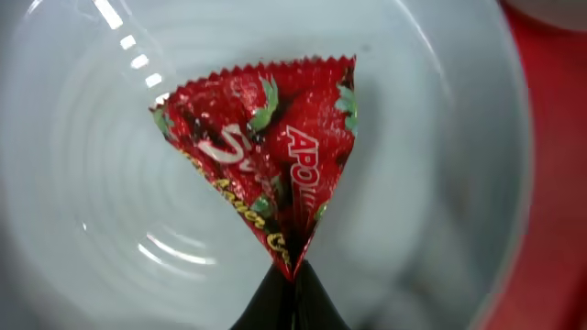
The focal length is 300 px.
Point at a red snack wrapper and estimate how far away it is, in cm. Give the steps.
Location: (266, 170)
Endpoints: (222, 194), (353, 80)
Apparent size = √((353 - 222)² + (194 - 80)²) = 174 px
Real size ≈ 4.7 cm
Depth = focal length · real size / apparent size = 300 · 4.7 / 174 = 8.1 cm
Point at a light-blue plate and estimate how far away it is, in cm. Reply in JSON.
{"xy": [101, 183], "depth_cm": 10.4}
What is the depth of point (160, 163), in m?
0.10
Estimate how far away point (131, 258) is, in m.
0.11
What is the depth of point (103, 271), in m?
0.11
